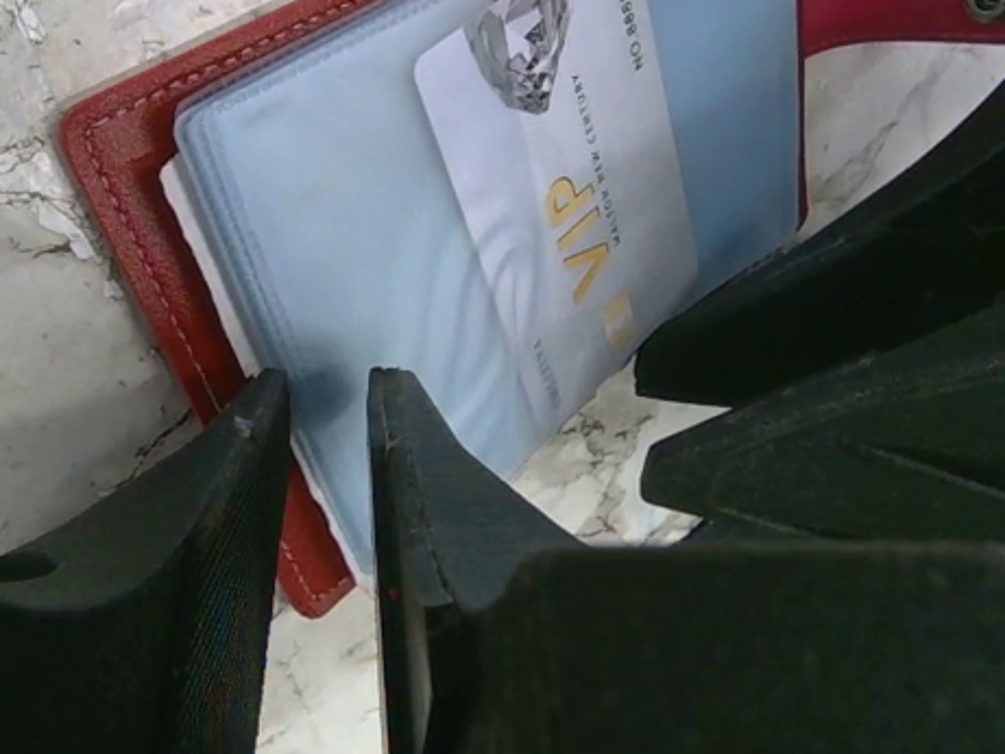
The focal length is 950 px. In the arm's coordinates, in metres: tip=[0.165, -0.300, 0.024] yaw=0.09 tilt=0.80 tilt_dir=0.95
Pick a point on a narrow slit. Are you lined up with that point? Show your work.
Narrow slit: pixel (325, 391)
Where the gripper would land if lowered vertically: (310, 376)
Offset right in the picture ≈ 0.003 m
Offset up in the picture ≈ -0.003 m
Picture right, in the arm's axes = (cos(yaw), sin(yaw)) = (cos(0.09), sin(0.09)) = (0.996, 0.090)
Picture up, in the arm's axes = (-sin(yaw), cos(yaw)) = (-0.090, 0.996)
Move = offset right × picture right + offset up × picture up = 0.003 × (0.996, 0.090) + (-0.003) × (-0.090, 0.996) = (0.003, -0.003) m
Goal = tip + move = (0.165, -0.300) + (0.003, -0.003) = (0.168, -0.303) m
Length of the move = √(0.003² + (-0.003)²) = 0.004 m
Lined up (within 0.02 m)? 0.004 < 0.02, so yes
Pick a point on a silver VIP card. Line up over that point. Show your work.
Silver VIP card: pixel (554, 173)
Where the gripper would land if lowered vertically: (310, 376)
Offset right in the picture ≈ 0.052 m
Offset up in the picture ≈ 0.028 m
Picture right, in the arm's axes = (cos(yaw), sin(yaw)) = (cos(0.09), sin(0.09)) = (0.996, 0.090)
Picture up, in the arm's axes = (-sin(yaw), cos(yaw)) = (-0.090, 0.996)
Move = offset right × picture right + offset up × picture up = 0.052 × (0.996, 0.090) + 0.028 × (-0.090, 0.996) = (0.049, 0.033) m
Goal = tip + move = (0.165, -0.300) + (0.049, 0.033) = (0.214, -0.267) m
Length of the move = √(0.049² + 0.033²) = 0.059 m
Lined up before the move (within 0.02 m)? 0.059 ≥ 0.02, so no
